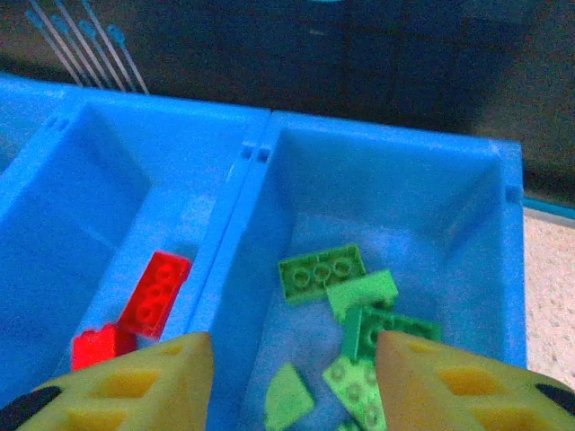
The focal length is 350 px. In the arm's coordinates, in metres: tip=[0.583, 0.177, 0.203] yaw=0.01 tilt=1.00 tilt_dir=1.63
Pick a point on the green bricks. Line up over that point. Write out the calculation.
Green bricks: pixel (322, 269)
Going straight down, the gripper lands at: (313, 394)
Gap right in the picture ~ 0.011 m
Gap up in the picture ~ 0.088 m
Picture right, in the arm's axes = (cos(yaw), sin(yaw)) = (cos(0.01), sin(0.01)) = (1.000, 0.010)
Picture up, in the arm's axes = (-sin(yaw), cos(yaw)) = (-0.010, 1.000)
Move = gap right * picture right + gap up * picture up = 0.011 * (1.000, 0.010) + 0.088 * (-0.010, 1.000) = (0.010, 0.088) m
New position = tip + move = (0.583, 0.177) + (0.010, 0.088) = (0.593, 0.265) m
Length of the move = sqrt(0.010**2 + 0.088**2) = 0.089 m
Already lined up (within 0.02 m)? 0.089 >= 0.02, so no
